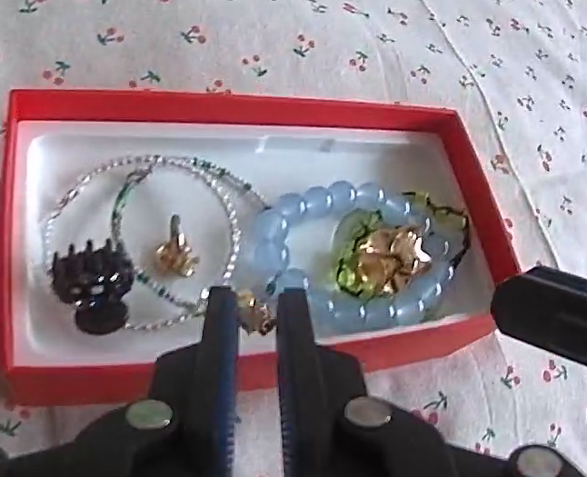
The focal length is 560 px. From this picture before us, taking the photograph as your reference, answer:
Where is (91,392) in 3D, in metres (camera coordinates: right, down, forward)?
(-0.060, 0.048, 0.157)

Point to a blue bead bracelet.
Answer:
[279, 232]

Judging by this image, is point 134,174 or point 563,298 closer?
point 563,298

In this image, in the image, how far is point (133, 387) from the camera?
157mm

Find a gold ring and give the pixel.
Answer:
(176, 256)

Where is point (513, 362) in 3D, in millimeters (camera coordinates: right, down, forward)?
(104, 61, 248)

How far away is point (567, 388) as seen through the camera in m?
0.255

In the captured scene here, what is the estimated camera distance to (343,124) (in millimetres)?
216

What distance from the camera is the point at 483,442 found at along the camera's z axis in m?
0.226

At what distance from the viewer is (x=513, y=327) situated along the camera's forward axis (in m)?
0.154

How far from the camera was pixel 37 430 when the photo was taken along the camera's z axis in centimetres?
16.8

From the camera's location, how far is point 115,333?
0.154m

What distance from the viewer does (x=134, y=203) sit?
0.180 metres

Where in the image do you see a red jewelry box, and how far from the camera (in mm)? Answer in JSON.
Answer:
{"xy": [97, 383], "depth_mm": 146}

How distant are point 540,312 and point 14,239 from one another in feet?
0.502

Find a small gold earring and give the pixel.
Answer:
[253, 313]

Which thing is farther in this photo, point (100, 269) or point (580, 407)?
point (580, 407)

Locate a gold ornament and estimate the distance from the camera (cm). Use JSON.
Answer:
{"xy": [392, 254], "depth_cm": 20.0}

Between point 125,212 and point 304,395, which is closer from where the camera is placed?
point 304,395

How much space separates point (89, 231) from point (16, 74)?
0.098m

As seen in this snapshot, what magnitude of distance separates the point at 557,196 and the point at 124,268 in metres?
0.268

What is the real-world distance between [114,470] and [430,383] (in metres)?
0.182
